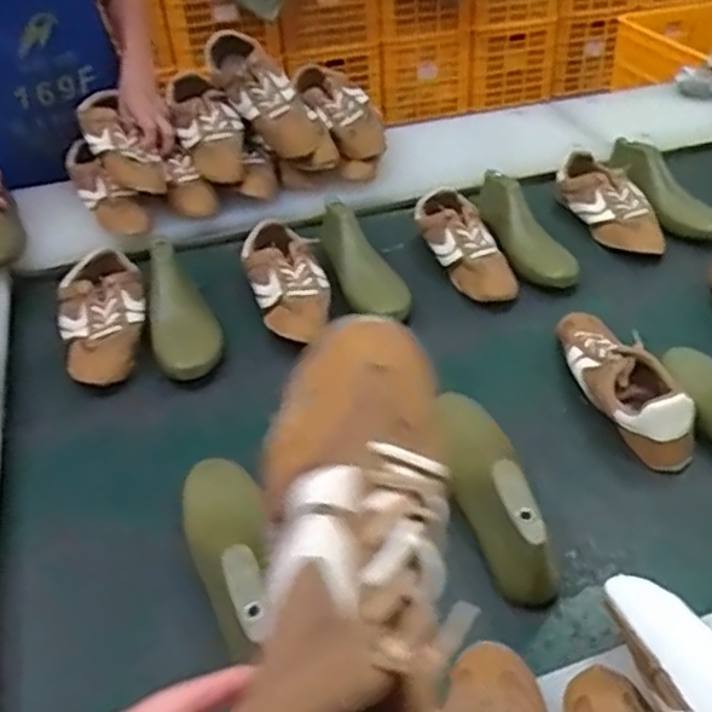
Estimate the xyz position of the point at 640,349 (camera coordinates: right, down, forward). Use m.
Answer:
(0.327, -0.007, 0.879)

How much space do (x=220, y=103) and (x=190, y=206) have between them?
0.557 feet

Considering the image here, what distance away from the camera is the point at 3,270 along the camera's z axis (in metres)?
1.116

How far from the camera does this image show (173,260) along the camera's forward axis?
3.688ft

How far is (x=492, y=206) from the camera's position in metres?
1.184

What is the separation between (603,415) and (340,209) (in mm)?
488

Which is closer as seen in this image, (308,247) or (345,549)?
(345,549)

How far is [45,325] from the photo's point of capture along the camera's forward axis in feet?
3.366

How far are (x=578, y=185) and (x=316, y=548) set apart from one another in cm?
107.6

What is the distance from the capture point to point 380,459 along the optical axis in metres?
0.345

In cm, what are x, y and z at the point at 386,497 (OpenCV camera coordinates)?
(1.3, 6.0, 32.9)

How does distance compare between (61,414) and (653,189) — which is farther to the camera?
(653,189)

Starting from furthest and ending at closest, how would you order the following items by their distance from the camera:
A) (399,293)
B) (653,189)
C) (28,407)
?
(653,189) → (399,293) → (28,407)

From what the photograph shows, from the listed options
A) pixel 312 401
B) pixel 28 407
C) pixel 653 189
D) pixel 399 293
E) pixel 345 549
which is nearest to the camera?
pixel 345 549

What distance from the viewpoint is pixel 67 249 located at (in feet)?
3.850

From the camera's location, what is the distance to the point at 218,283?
110.1 cm

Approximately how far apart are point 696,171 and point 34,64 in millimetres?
1152

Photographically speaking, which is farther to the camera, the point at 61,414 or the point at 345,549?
the point at 61,414

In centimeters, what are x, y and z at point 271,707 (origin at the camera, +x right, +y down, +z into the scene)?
(-2.9, 12.4, 27.8)

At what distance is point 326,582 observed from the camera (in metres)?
0.296

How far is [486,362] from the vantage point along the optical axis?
100.5 centimetres

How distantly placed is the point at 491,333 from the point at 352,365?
0.720 meters

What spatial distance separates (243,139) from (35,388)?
528mm
